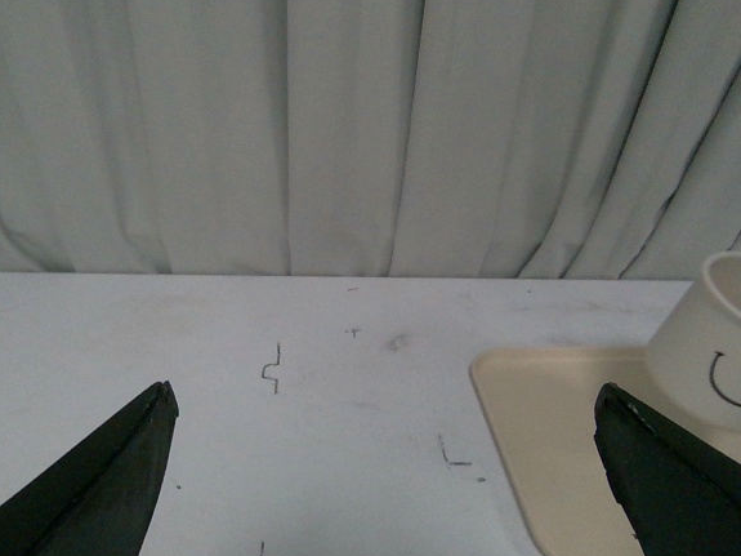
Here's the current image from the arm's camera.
For alignment with the mug, what lateral step should the arm take?
(a) right: 24.9 cm (b) left: 24.9 cm
a
Would the gripper still be short of the mug after advancing 16 cm in the direction it points?
(a) No (b) Yes
b
